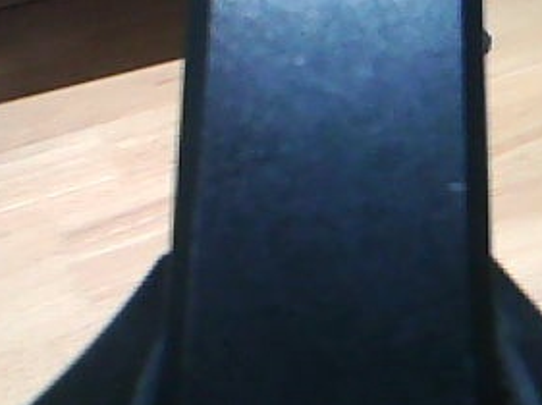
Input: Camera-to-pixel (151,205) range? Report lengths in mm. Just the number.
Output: 581
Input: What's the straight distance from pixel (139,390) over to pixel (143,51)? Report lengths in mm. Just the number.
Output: 631
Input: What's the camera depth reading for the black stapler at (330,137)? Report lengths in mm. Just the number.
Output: 95
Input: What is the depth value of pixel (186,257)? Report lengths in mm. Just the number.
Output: 92
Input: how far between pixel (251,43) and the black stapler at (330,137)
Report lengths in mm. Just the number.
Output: 13
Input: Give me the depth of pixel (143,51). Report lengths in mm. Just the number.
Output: 697
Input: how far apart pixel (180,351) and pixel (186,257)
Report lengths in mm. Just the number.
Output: 9
